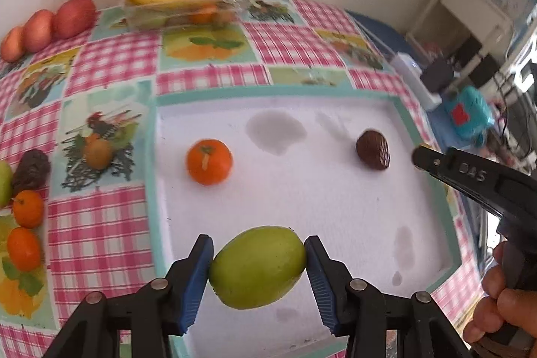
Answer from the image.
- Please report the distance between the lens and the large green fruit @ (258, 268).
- About 9.2 cm from the camera.
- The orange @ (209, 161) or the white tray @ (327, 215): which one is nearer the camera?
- Pretty sure it's the orange.
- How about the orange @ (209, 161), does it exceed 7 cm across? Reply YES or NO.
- NO.
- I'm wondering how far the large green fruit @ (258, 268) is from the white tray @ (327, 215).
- 12.1 cm
